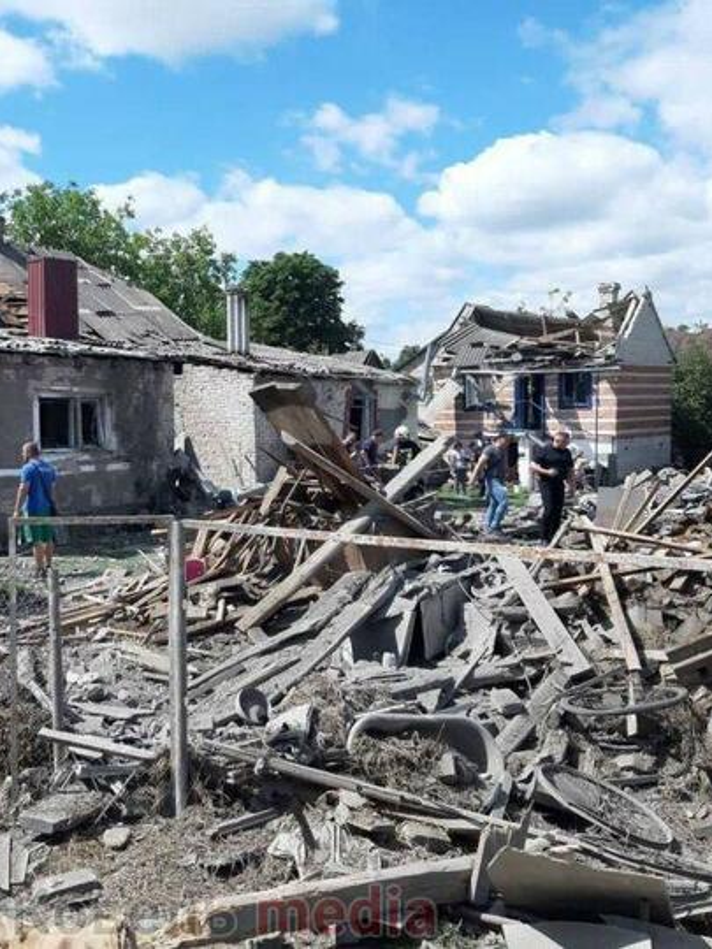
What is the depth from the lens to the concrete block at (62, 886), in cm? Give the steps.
Edges: (31, 891), (100, 880)
Physical size across the line of sight ≈ 31.5 cm
Size in the image = √((100 - 31)² + (891 - 880)²) = 70 px
Focal length ≈ 970 px
Depth = focal length × physical size / size in the image = 970 × 31.5 / 70 = 436.5 cm
